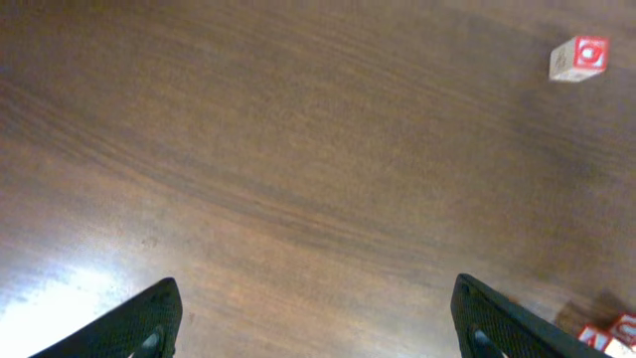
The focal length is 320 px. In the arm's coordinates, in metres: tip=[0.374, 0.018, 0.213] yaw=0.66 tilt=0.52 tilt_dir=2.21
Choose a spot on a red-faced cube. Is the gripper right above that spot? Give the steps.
Red-faced cube: pixel (579, 58)
Where the gripper would land: (314, 228)
Offset right in the picture ≈ 0.243 m
Offset up in the picture ≈ 0.160 m
Picture right, in the arm's axes = (cos(yaw), sin(yaw)) = (cos(0.66), sin(0.66)) = (0.790, 0.613)
Picture up, in the arm's axes = (-sin(yaw), cos(yaw)) = (-0.613, 0.790)
Move = offset right * picture right + offset up * picture up = 0.243 * (0.790, 0.613) + 0.160 * (-0.613, 0.790) = (0.094, 0.275) m
Target = tip + move = (0.374, 0.018) + (0.094, 0.275) = (0.468, 0.293) m
Distance to move = sqrt(0.094^2 + 0.275^2) = 0.291 m
Lined up (within 0.02 m)? 0.291 >= 0.02, so no
